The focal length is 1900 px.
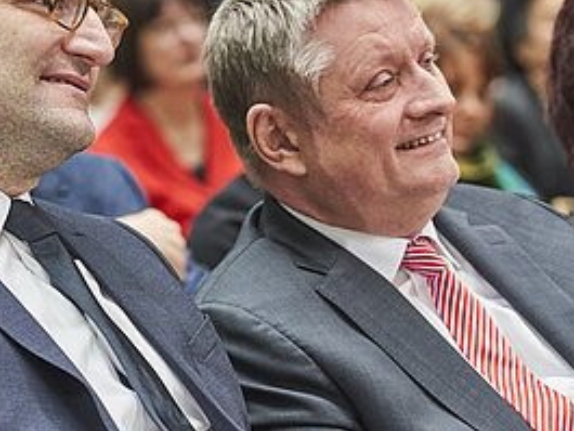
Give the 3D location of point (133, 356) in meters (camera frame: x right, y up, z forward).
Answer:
(-0.19, -0.17, 2.29)

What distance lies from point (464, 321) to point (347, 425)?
0.30 meters

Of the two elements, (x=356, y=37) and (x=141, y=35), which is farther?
(x=141, y=35)

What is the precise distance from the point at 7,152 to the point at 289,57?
18.6 inches

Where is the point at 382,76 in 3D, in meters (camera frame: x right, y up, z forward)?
(0.13, 0.19, 2.59)

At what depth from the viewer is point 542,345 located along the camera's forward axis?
2658mm

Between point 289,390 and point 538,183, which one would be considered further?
point 538,183

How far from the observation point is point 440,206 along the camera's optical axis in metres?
2.75

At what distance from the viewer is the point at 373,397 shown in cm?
240

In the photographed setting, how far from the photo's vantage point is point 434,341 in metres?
2.50

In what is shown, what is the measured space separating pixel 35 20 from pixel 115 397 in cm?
47

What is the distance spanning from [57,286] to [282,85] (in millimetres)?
481

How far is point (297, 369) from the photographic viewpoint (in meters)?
2.41

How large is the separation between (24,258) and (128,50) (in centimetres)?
216

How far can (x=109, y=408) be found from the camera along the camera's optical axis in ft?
7.27

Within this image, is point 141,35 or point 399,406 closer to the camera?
point 399,406

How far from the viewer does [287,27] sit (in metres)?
2.59

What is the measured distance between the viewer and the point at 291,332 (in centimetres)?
244

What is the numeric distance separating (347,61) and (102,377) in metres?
0.60

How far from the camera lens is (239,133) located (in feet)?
8.78

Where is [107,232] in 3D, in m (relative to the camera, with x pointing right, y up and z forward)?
(-0.24, -0.02, 2.49)
